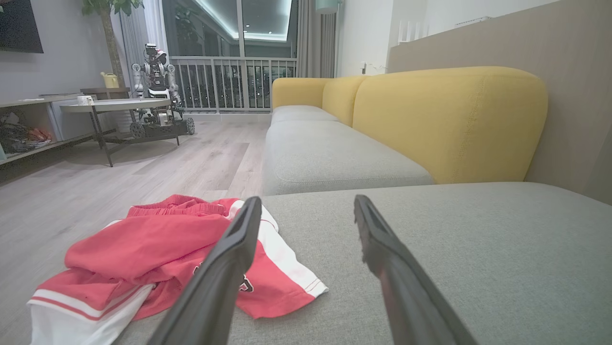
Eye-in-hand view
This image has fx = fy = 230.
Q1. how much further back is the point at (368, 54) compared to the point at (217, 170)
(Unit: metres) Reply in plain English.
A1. The depth offset of the point at (368, 54) relative to the point at (217, 170) is 0.52 meters.

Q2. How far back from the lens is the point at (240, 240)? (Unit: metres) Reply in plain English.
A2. Looking through the camera, the point at (240, 240) is about 0.08 meters away.

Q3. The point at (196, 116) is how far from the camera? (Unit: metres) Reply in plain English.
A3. In this image, the depth of the point at (196, 116) is roughly 3.98 meters.

